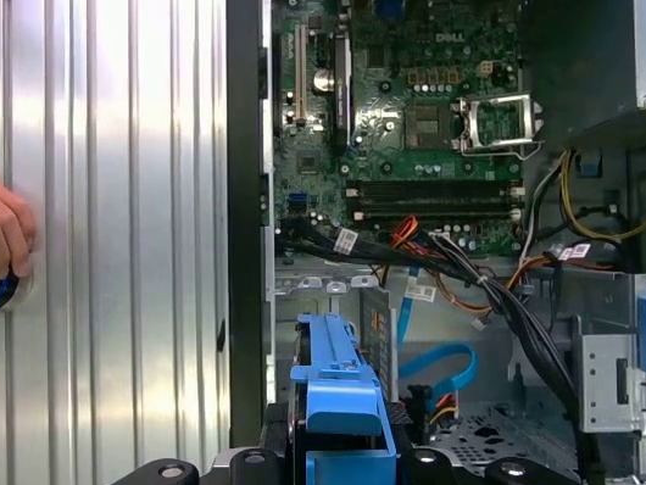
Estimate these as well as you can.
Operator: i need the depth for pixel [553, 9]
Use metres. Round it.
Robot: ~0.41 m
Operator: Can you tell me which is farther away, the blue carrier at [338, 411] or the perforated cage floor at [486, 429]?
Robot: The perforated cage floor
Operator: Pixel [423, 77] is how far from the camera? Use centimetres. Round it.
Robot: ~45 cm
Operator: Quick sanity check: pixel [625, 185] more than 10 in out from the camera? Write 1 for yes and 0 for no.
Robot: 1
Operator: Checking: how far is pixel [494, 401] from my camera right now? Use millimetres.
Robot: ~465 mm
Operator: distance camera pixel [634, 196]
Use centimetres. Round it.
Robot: ~47 cm
